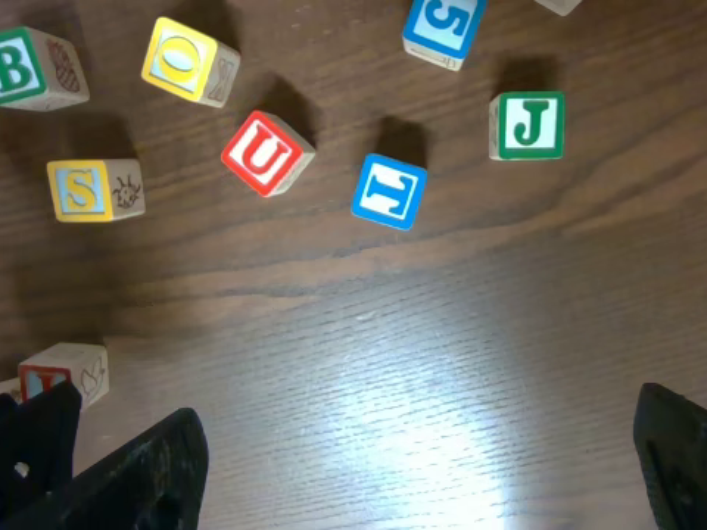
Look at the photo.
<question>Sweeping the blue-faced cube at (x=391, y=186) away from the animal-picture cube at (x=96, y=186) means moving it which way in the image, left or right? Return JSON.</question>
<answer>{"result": "right"}</answer>
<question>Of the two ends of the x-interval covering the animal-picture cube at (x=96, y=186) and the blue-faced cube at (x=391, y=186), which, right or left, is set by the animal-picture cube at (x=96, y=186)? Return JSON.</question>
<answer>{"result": "left"}</answer>
